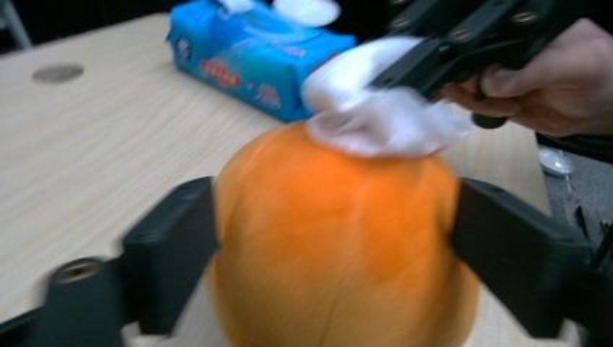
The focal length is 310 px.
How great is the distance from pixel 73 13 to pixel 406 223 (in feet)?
6.440

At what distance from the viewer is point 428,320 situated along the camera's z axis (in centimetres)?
8.6

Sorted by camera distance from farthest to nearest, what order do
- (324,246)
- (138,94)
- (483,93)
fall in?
(138,94) > (483,93) > (324,246)

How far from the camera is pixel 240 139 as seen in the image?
0.293 meters

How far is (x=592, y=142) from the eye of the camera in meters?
0.216

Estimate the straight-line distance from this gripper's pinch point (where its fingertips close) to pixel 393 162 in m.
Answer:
0.024

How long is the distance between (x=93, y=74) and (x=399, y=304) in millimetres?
419

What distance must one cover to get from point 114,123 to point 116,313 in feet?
0.965

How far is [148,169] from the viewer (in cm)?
25.2

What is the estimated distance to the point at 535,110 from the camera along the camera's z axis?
20.1cm

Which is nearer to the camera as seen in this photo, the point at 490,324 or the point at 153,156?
the point at 490,324

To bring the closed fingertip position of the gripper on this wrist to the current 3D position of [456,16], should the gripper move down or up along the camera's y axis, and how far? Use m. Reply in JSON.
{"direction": "up", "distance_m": 0.082}

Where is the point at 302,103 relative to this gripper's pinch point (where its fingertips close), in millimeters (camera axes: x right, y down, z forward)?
(-13, -75, 186)

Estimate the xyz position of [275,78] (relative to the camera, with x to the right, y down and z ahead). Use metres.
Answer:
(-0.029, -0.089, 0.294)

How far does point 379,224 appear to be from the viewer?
0.101 metres

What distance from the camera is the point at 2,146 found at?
0.257m

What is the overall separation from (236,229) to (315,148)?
0.040m

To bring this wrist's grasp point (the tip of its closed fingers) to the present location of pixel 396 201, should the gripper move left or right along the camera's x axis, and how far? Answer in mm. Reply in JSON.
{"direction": "right", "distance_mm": 21}

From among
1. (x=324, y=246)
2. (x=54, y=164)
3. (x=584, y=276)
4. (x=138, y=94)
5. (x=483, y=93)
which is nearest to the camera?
(x=584, y=276)

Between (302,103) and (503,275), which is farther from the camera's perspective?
(302,103)

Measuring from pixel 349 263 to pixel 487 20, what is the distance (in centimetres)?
11.0

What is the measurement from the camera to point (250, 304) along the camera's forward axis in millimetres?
88

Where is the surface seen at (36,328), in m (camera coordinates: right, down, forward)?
(-0.042, 0.024, 0.048)

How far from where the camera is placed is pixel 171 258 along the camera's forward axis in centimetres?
6.6

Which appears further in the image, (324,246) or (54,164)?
(54,164)

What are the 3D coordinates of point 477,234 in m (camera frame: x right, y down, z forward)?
(0.046, 0.017, 0.085)

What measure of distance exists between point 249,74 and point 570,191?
1558 mm
